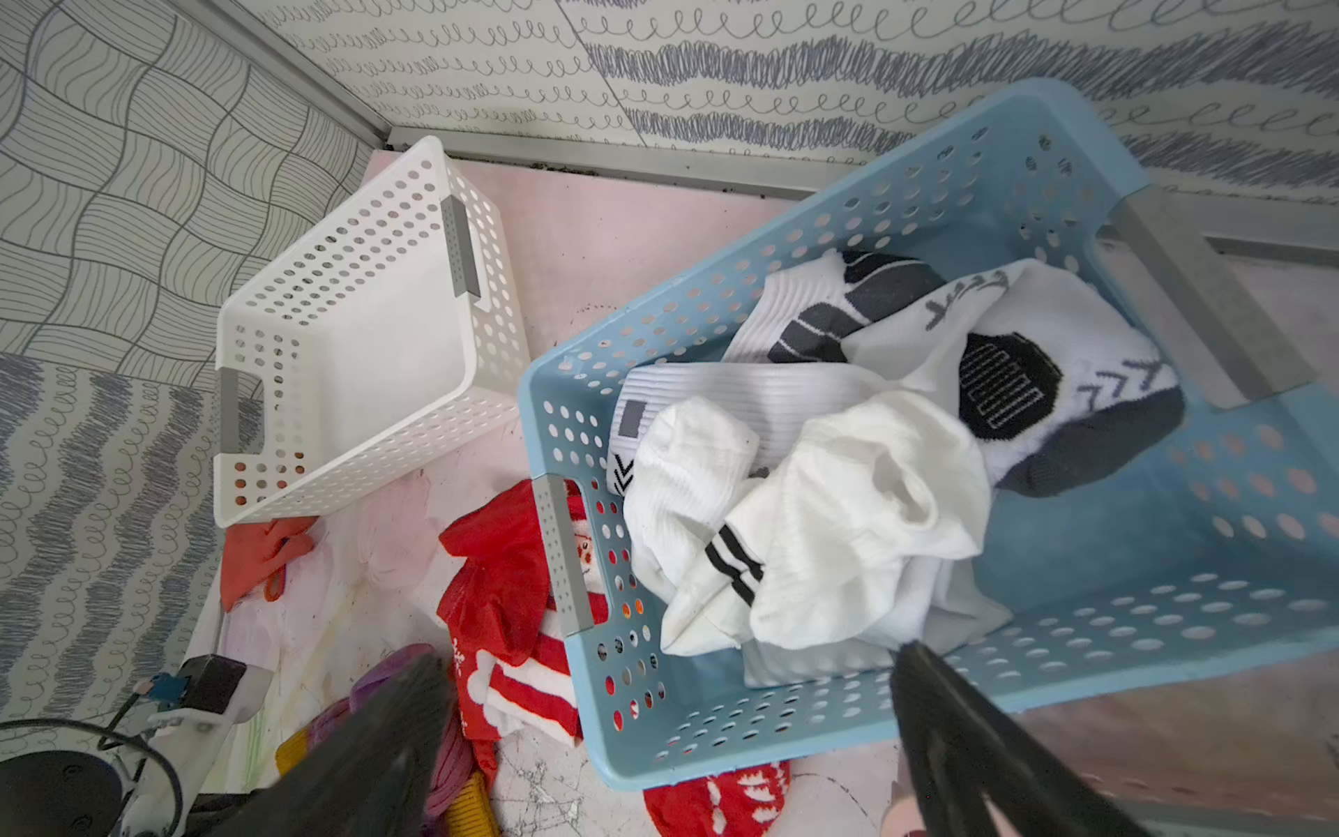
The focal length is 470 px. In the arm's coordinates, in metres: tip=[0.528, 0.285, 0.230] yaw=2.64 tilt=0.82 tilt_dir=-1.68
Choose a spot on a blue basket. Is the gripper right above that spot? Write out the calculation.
Blue basket: pixel (795, 724)
Going straight down, the gripper lands at: (768, 612)
Offset right in the image ~ 0.006 m
Offset up in the image ~ -0.042 m
Image right, in the arm's axes = (cos(yaw), sin(yaw)) = (cos(2.64), sin(2.64)) = (-0.877, 0.481)
Image up, in the arm's axes = (-sin(yaw), cos(yaw)) = (-0.481, -0.877)
Move = offset right * image right + offset up * image up = 0.006 * (-0.877, 0.481) + (-0.042) * (-0.481, -0.877) = (0.015, 0.040) m
Goal = tip + move = (0.528, 0.285) + (0.015, 0.040) = (0.543, 0.325) m
Distance to move = sqrt(0.015**2 + 0.040**2) = 0.043 m
Lined up (within 0.02 m)? 0.043 >= 0.02, so no
